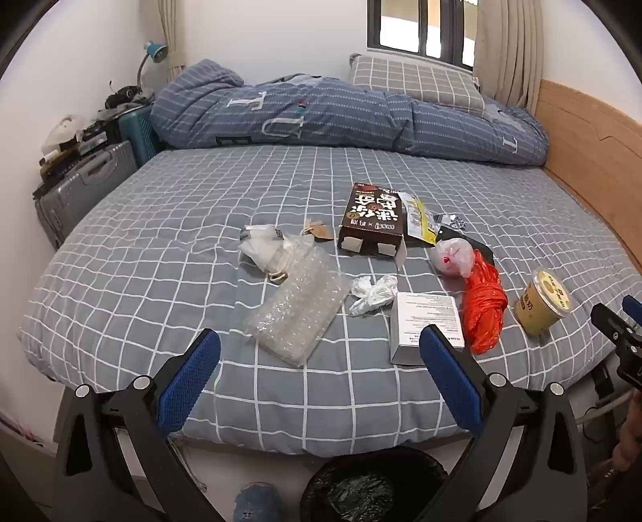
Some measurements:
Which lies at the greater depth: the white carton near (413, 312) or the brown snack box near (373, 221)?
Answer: brown snack box
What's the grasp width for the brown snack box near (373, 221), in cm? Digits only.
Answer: 9.3
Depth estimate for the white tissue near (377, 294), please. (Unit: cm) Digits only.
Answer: 28.0
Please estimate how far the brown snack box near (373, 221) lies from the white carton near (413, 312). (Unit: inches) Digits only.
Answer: 6.5
